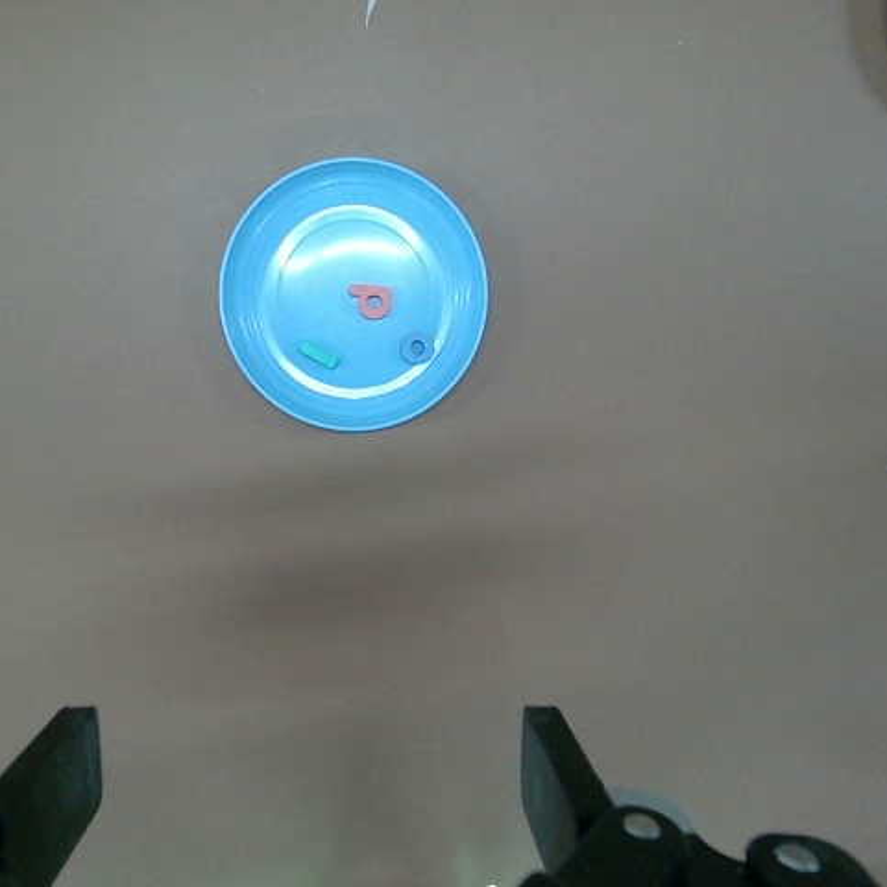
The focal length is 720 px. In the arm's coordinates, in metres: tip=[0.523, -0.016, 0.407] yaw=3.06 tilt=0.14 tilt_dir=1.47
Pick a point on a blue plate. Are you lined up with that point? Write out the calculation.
Blue plate: at (355, 278)
Where the gripper would land: (346, 418)
Gap right in the image ≈ 0.009 m
Gap up in the image ≈ 0.105 m
Image right, in the arm's axes = (cos(yaw), sin(yaw)) = (cos(3.06), sin(3.06)) = (-0.997, 0.082)
Image up, in the arm's axes = (-sin(yaw), cos(yaw)) = (-0.082, -0.997)
Move = gap right × image right + gap up × image up = 0.009 × (-0.997, 0.082) + 0.105 × (-0.082, -0.997) = (-0.018, -0.104) m
New position = tip + move = (0.523, -0.016) + (-0.018, -0.104) = (0.505, -0.120) m
Length of the move = √((-0.018)² + (-0.104)²) = 0.106 m
Lined up (within 0.02 m)? 0.106 ≥ 0.02, so no
